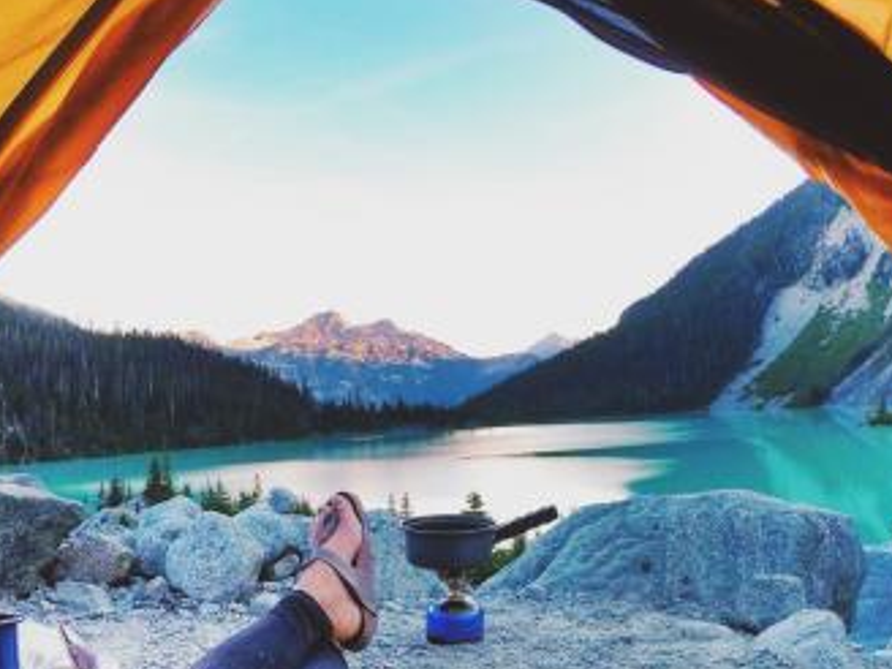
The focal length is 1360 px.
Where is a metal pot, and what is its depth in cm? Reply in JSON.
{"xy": [463, 537], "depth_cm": 221.5}
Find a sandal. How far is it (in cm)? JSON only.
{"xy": [349, 569], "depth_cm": 163.8}
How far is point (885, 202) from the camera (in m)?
1.221
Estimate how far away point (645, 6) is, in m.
1.215
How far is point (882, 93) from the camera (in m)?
1.133
